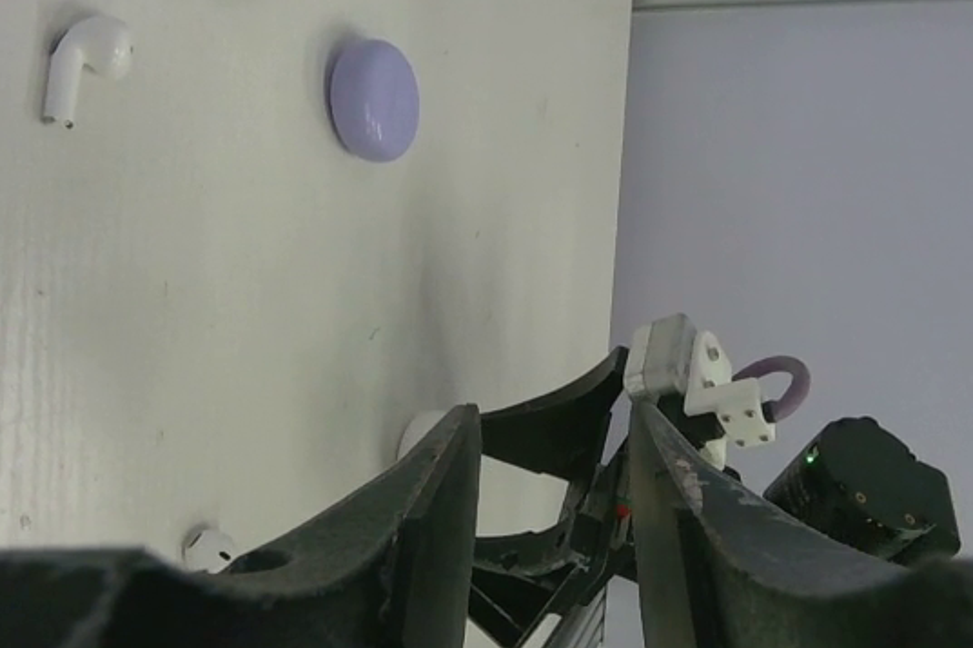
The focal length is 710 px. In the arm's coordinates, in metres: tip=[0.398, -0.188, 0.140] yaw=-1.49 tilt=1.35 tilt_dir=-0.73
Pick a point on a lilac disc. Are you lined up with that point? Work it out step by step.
Lilac disc: at (373, 78)
Spot straight below the gripper: (82, 377)
Offset right in the picture ≈ 0.115 m
Offset up in the picture ≈ 0.096 m
Picture right, in the arm's axes = (cos(yaw), sin(yaw)) = (cos(-1.49), sin(-1.49)) = (0.081, -0.997)
Picture up, in the arm's axes = (-sin(yaw), cos(yaw)) = (0.997, 0.081)
Move = offset right × picture right + offset up × picture up = 0.115 × (0.081, -0.997) + 0.096 × (0.997, 0.081) = (0.105, -0.107) m
New position = tip + move = (0.398, -0.188) + (0.105, -0.107) = (0.503, -0.295) m
Distance to move = √(0.105² + (-0.107)²) = 0.150 m
Lined up (within 0.02 m)? 0.150 ≥ 0.02, so no
